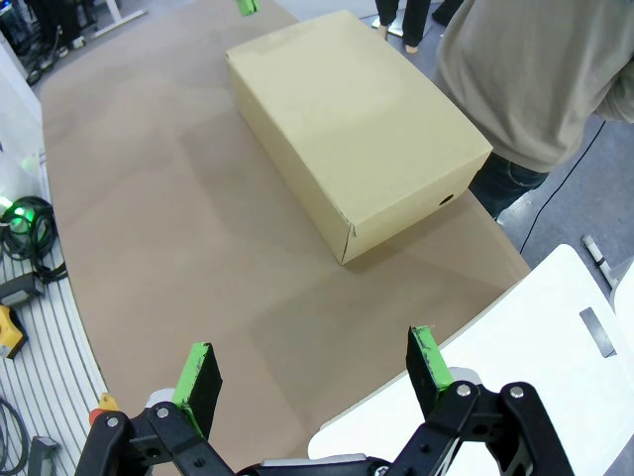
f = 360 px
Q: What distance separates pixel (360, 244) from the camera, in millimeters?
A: Depth: 416 millimeters.
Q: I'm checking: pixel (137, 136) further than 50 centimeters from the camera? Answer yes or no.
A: Yes.
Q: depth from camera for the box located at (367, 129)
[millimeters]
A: That's 393 millimeters.
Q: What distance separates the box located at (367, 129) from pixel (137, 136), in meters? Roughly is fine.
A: approx 0.47 meters
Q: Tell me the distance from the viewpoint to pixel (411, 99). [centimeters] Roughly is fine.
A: 40 centimeters.
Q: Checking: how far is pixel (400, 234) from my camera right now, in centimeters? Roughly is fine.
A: 47 centimeters or so.
